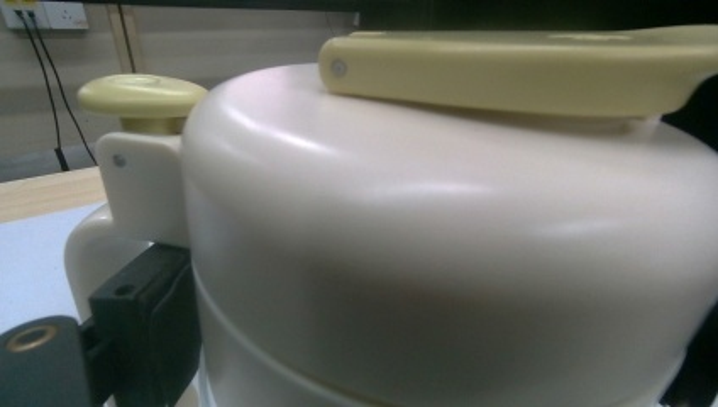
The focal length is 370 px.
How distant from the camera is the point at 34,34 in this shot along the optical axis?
0.957 m

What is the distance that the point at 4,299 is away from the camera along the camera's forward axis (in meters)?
0.188

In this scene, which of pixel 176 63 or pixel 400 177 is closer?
pixel 400 177

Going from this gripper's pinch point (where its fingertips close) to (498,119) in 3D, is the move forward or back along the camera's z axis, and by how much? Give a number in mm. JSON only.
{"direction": "back", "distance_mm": 50}

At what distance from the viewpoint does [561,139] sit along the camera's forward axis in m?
0.058

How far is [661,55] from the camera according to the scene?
50 mm

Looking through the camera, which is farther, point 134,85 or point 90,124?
point 90,124

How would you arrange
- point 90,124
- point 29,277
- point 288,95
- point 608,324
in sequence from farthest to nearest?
point 90,124
point 29,277
point 288,95
point 608,324

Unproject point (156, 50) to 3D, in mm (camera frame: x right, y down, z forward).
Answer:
(-650, -493, 1170)

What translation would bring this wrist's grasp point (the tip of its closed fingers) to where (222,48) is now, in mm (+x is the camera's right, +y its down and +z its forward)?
(-490, -554, 1173)

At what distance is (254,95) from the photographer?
0.229ft

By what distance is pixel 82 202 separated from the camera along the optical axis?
0.291m

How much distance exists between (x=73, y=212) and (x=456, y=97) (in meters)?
0.287

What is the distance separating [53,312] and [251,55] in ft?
4.399

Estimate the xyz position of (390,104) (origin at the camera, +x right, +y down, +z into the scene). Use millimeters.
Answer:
(6, -19, 69)

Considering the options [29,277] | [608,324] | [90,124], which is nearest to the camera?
[608,324]

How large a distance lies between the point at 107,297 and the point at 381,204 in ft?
0.167

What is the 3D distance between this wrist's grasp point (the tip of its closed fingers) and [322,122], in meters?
0.059

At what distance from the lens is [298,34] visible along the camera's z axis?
1.424m

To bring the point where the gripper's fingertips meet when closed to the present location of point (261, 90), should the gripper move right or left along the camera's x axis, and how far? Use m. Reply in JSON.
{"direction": "left", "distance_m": 0.029}

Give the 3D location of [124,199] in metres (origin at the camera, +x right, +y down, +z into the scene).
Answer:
(-0.053, -0.001, 0.082)

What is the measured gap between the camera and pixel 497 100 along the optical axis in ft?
0.199

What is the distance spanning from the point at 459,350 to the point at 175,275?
0.180 feet

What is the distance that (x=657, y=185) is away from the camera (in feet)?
0.162

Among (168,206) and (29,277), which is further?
(29,277)

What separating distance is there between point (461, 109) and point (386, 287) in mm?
38

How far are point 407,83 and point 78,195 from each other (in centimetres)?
33.4
